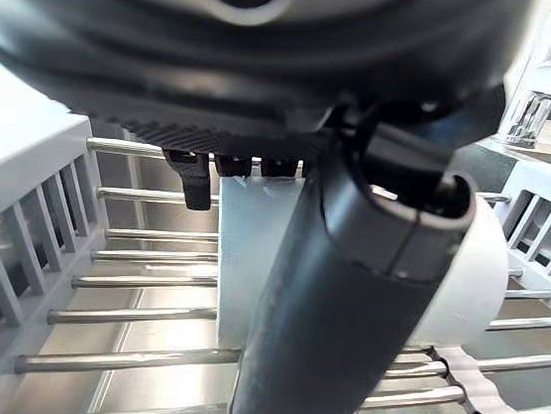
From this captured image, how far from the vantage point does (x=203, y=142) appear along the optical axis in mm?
74

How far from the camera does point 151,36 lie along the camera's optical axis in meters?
0.044

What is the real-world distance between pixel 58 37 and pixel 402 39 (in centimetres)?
5.0

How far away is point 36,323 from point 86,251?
0.186 ft

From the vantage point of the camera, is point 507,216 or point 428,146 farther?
point 507,216

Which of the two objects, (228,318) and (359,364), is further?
(228,318)

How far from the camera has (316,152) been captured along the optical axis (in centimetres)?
6.9

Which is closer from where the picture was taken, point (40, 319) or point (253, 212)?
point (253, 212)

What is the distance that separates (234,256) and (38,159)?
0.113m

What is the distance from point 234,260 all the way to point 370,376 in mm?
51

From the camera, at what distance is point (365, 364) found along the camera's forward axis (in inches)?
2.58

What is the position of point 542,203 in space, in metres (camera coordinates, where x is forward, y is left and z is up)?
(0.236, -0.216, 0.003)

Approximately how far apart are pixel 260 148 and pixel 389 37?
37 millimetres

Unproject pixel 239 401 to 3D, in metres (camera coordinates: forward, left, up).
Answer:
(0.081, 0.010, -0.055)

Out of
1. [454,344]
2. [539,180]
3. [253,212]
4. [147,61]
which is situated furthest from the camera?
[539,180]

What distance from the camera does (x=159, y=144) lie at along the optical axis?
7.8cm

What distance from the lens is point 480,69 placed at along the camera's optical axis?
50 millimetres

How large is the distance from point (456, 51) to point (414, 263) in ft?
0.115

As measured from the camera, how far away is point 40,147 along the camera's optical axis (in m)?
0.145

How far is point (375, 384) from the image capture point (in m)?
0.070

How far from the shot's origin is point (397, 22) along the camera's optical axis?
45mm

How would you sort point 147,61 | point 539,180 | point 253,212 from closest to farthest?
point 147,61 → point 253,212 → point 539,180

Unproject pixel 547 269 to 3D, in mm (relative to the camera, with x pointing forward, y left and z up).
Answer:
(213, -202, -46)
